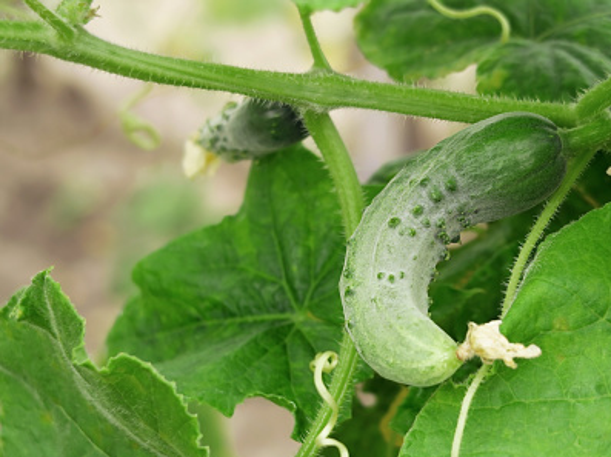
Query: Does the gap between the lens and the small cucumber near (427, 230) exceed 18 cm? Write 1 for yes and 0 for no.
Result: 1
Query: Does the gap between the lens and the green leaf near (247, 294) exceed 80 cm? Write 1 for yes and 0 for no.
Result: 0
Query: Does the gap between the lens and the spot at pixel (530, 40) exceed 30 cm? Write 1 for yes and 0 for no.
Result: 1
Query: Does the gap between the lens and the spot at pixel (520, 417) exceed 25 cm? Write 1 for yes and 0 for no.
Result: 1
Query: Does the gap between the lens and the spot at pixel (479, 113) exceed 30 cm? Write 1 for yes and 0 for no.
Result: 1
